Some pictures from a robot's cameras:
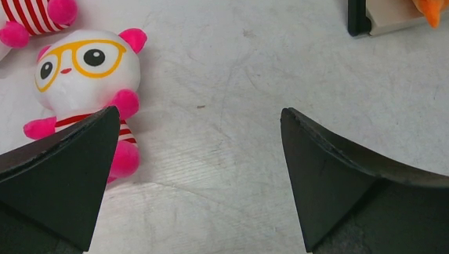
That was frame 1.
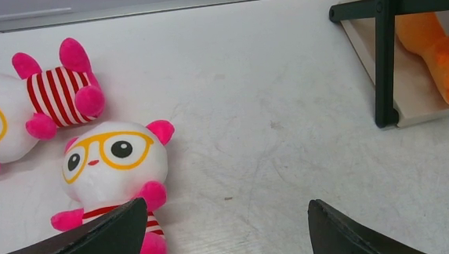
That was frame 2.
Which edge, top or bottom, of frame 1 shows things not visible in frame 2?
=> bottom
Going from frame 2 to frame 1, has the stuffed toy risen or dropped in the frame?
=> risen
